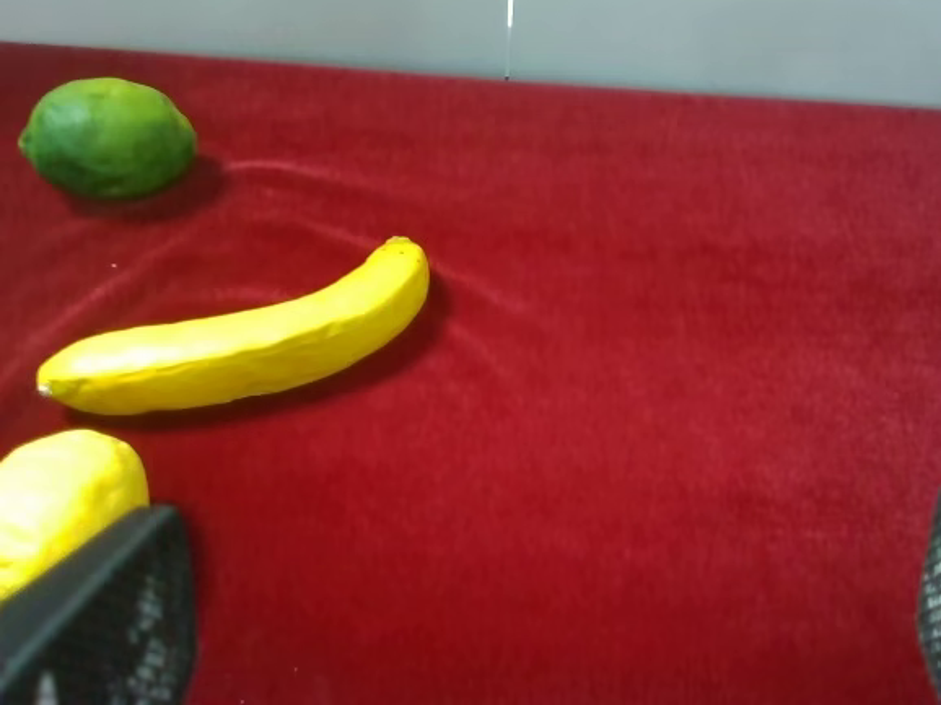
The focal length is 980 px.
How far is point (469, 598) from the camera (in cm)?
40.0
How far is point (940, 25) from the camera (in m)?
0.66
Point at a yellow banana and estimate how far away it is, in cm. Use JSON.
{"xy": [246, 344], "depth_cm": 44.2}
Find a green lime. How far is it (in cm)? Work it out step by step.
Position in the image: (106, 137)
Endpoints: (107, 78), (107, 199)
Size in the image = 199 - 78 = 121 px
Actual size ≈ 6.4 cm
Depth = focal length × actual size / size in the image = 980 × 6.4 / 121 = 51.8 cm
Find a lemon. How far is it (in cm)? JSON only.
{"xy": [57, 500], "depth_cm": 35.6}
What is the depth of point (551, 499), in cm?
43.5
